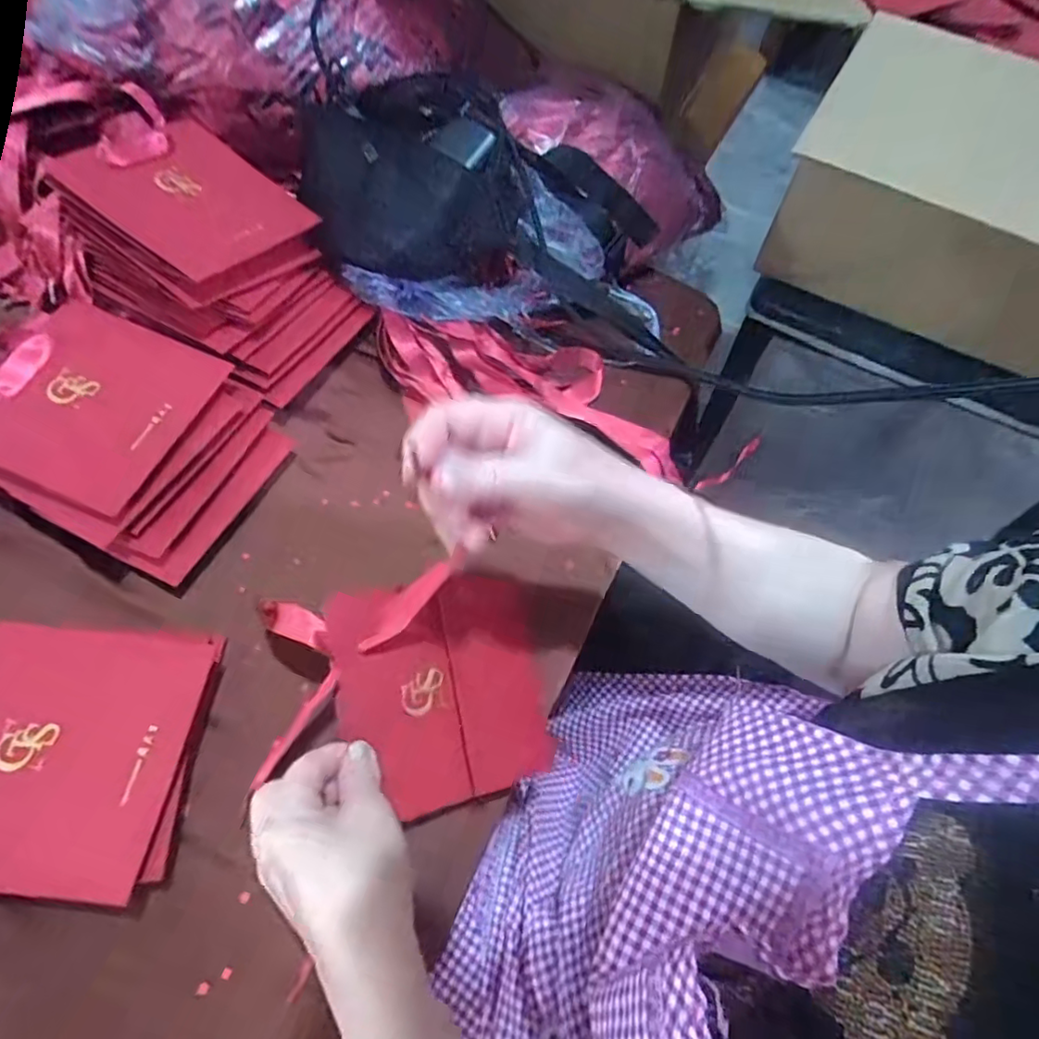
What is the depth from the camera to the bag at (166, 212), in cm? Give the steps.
Opposite edges: (46, 163), (317, 224)
Actual size across the line of sight ≈ 22.4 cm
Size in the image = √((317 − 46)² + (224 − 163)²) = 278 px
Focal length ≈ 590 px
Distance = focal length × actual size / size in the image = 590 × 22.4 / 278 = 47.5 cm
